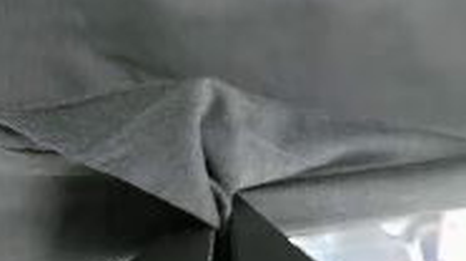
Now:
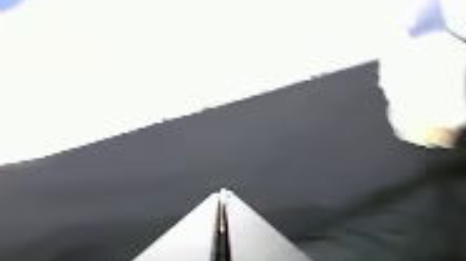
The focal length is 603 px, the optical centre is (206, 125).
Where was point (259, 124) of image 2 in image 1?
out of view
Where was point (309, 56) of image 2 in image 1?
out of view
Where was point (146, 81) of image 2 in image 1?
out of view
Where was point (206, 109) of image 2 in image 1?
out of view
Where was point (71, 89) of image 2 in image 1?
out of view
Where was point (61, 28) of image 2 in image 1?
out of view
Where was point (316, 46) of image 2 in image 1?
out of view
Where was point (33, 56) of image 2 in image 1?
out of view
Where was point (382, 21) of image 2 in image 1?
out of view
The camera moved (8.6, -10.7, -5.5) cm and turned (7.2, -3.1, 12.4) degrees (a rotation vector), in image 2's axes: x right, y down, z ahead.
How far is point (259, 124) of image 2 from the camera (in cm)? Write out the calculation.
In image 1: out of view, so can't triangulate
Estimated depth ≈ 31.0 cm
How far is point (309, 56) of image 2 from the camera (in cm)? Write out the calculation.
In image 1: out of view, so can't triangulate
Estimated depth ≈ 31.1 cm
